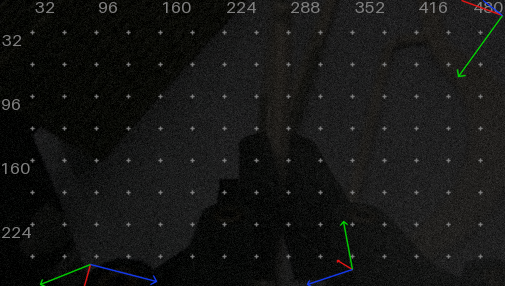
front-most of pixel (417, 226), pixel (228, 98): pixel (417, 226)
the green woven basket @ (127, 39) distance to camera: 0.298 meters
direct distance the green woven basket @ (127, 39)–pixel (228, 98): 0.108 meters
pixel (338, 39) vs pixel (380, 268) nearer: pixel (380, 268)
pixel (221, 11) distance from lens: 0.340 meters
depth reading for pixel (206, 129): 0.275 meters
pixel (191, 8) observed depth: 0.319 meters
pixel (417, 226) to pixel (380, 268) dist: 0.118 meters
